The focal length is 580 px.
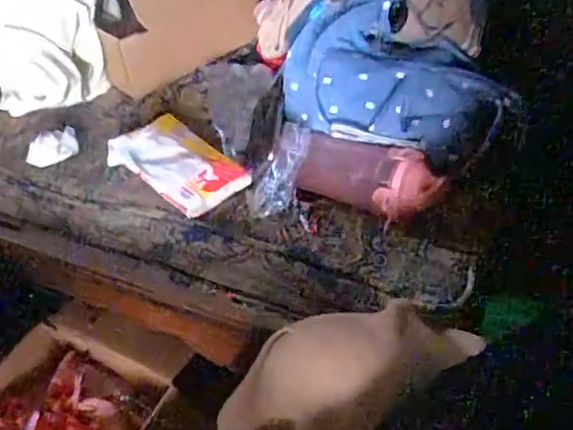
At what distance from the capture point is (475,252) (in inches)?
24.98

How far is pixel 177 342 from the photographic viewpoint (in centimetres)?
76.4

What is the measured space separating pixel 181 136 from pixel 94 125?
17.8cm

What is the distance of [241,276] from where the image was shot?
677 millimetres

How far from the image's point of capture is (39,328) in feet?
2.818

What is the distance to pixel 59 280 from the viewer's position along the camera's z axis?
2.610 ft

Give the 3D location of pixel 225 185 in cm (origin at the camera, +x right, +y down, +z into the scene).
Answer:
(-7.4, -3.5, 70.3)

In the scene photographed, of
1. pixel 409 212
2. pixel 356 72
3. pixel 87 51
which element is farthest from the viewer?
pixel 87 51

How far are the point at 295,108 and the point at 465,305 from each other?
316mm

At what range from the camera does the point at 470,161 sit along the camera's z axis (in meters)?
0.660

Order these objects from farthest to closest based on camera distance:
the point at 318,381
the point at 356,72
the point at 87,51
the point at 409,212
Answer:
the point at 87,51
the point at 356,72
the point at 409,212
the point at 318,381

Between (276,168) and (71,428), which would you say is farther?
(71,428)

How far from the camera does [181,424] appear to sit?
785 millimetres

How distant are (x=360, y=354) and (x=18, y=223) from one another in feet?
1.787

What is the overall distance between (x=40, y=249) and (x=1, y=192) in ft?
0.297

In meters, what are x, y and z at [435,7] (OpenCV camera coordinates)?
(0.188, -0.261, 0.731)

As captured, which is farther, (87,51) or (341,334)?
(87,51)

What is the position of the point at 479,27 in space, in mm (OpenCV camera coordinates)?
(244, -236, 734)

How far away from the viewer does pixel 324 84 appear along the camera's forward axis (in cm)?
72.8

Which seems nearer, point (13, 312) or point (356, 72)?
point (356, 72)

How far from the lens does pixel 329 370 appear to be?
0.422 meters

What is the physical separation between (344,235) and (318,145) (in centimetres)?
11.6

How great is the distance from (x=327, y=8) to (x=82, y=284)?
0.482 metres
